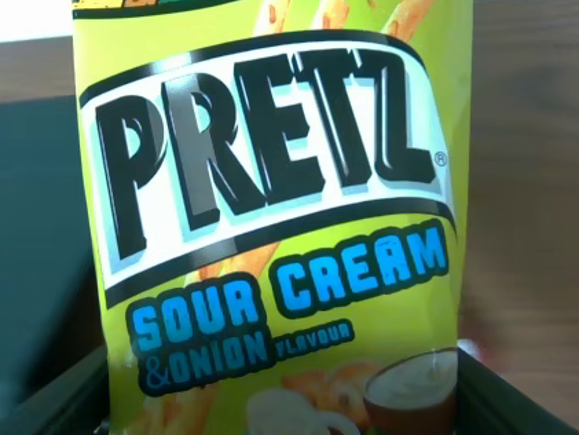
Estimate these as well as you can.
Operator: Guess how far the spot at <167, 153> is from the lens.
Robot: It's roughly 7 centimetres from the lens.
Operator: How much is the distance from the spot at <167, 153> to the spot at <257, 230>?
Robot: 2 centimetres or so.
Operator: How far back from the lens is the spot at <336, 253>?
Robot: That's 7 centimetres.
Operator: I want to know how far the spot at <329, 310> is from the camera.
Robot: 7 centimetres, roughly.
